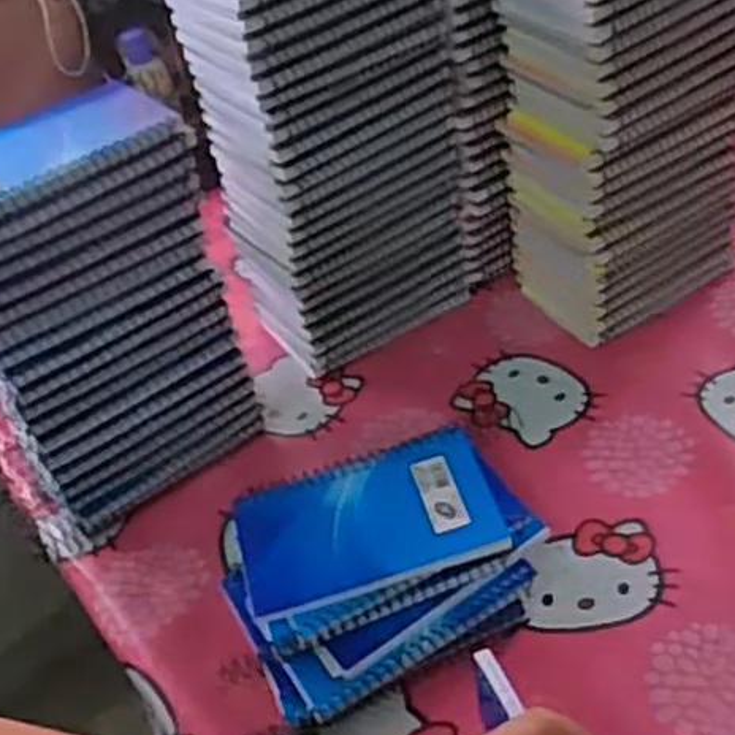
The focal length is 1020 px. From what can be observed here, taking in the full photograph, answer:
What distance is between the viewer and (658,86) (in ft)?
1.931

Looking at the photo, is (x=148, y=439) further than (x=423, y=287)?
No

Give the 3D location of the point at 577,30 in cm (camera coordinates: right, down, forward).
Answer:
(11.6, -18.5, 55.4)

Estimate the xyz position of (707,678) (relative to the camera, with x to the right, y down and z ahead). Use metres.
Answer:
(0.166, 0.152, 0.492)

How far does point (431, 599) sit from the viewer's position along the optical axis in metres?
0.518

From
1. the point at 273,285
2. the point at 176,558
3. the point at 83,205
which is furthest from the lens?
the point at 273,285

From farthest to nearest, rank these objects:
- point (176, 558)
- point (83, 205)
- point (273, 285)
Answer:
point (273, 285) → point (176, 558) → point (83, 205)

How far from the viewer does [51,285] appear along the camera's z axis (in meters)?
0.543

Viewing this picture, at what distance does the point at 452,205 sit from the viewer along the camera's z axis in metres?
0.695

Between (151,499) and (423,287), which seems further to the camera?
(423,287)

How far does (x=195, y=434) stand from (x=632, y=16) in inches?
13.89

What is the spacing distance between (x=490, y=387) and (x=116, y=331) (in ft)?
0.791

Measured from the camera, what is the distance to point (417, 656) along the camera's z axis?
0.510 m

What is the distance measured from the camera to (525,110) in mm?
636

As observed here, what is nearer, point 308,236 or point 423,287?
point 308,236

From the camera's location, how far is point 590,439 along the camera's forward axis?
0.620m

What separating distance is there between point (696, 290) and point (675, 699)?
309mm

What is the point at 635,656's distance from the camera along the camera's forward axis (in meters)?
0.506

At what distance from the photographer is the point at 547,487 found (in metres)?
0.600

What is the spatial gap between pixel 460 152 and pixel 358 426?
192 millimetres

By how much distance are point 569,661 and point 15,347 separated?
12.96 inches

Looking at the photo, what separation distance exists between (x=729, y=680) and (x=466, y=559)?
0.458ft

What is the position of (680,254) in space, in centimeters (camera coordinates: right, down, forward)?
(21.1, -7.6, 67.4)
